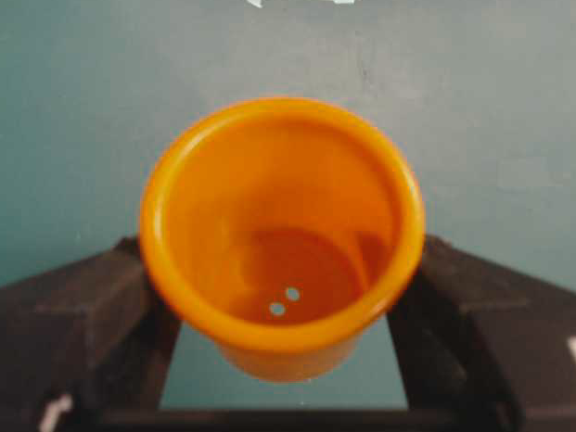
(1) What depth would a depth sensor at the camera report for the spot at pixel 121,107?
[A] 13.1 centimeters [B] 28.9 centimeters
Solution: [B]
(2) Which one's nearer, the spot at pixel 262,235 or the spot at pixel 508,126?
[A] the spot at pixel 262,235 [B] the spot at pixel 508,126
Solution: [A]
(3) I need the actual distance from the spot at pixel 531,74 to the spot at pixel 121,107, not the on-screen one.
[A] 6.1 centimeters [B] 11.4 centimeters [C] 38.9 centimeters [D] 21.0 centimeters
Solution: [D]
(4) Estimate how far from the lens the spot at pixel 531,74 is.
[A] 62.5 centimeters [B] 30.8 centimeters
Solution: [B]
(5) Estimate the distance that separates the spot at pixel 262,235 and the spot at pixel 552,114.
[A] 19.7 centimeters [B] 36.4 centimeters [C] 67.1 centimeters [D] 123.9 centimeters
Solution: [A]
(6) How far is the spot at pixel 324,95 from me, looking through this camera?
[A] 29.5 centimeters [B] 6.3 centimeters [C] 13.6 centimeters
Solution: [A]
